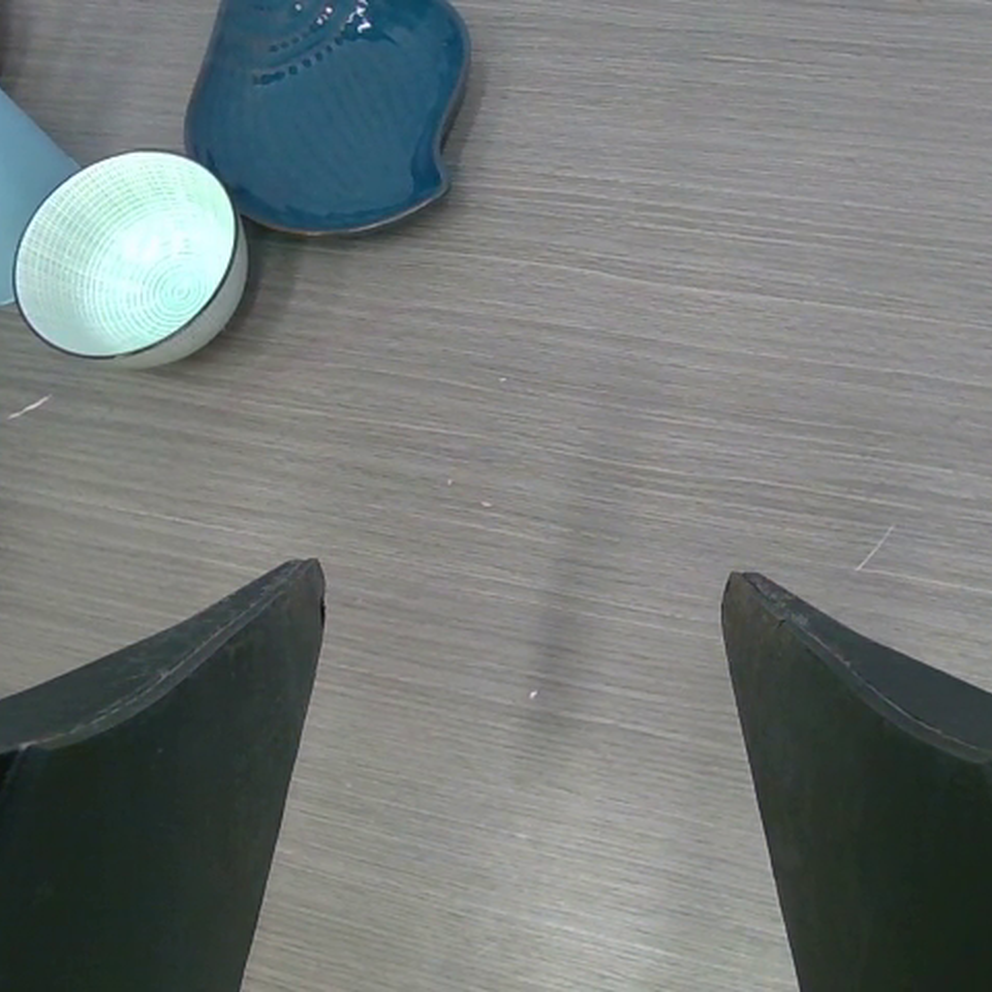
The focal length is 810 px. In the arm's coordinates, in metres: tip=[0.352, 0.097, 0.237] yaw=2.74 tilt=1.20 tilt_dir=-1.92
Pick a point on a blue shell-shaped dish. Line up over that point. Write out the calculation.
Blue shell-shaped dish: pixel (327, 102)
Spot straight below the gripper: (586, 695)
Error right in the image ≈ -0.137 m
Error up in the image ≈ 0.312 m
Image right, in the arm's axes = (cos(yaw), sin(yaw)) = (cos(2.74), sin(2.74)) = (-0.920, 0.391)
Image up, in the arm's axes = (-sin(yaw), cos(yaw)) = (-0.391, -0.920)
Move = error right · image right + error up · image up = -0.137 · (-0.920, 0.391) + 0.312 · (-0.391, -0.920) = (0.004, -0.341) m
Goal = tip + move = (0.352, 0.097) + (0.004, -0.341) = (0.356, -0.244) m
Distance to move = √(0.004² + (-0.341)²) = 0.341 m
Lined up before the move (within 0.02 m)? 0.341 ≥ 0.02, so no
